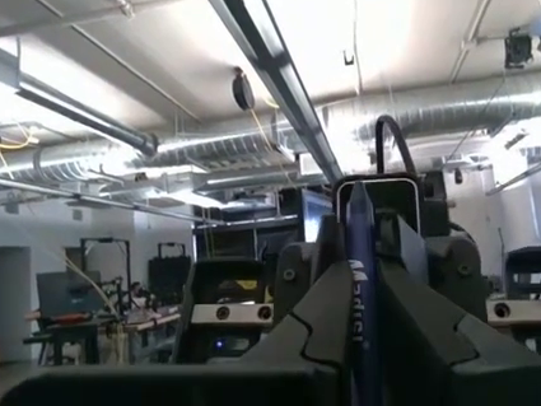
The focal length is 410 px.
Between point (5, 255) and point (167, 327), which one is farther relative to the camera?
point (5, 255)

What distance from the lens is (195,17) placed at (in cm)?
311.5

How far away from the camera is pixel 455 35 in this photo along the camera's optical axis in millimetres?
3358

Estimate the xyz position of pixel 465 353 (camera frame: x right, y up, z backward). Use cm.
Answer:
(2.9, -2.2, -5.7)

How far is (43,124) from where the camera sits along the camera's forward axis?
4273 mm

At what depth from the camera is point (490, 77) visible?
13.086ft

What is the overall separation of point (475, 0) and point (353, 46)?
1.010 metres

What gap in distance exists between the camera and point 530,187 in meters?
4.648

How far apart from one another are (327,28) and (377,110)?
4.154ft

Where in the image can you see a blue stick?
[357, 298]

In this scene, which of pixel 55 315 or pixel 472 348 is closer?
pixel 472 348

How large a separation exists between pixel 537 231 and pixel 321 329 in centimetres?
546.8

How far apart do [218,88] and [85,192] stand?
268.8cm

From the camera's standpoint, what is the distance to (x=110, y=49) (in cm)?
344.1

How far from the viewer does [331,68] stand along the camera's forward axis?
379.1 cm

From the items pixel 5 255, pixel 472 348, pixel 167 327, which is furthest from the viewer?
pixel 5 255

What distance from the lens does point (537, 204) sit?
456.3 centimetres

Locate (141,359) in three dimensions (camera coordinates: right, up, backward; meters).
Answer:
(-1.436, -1.776, -4.855)
